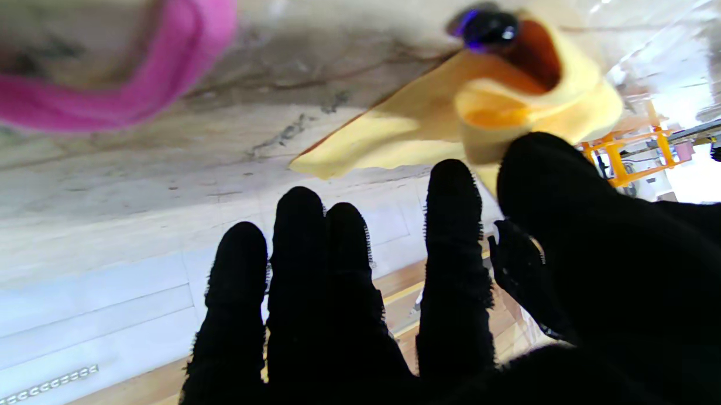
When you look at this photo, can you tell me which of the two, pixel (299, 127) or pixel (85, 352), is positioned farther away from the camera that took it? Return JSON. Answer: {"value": "pixel (85, 352)"}
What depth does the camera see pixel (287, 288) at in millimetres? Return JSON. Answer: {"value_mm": 108}
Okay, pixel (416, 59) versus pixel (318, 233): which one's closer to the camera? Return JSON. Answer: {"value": "pixel (416, 59)"}
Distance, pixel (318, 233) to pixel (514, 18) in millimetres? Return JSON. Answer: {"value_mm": 82}
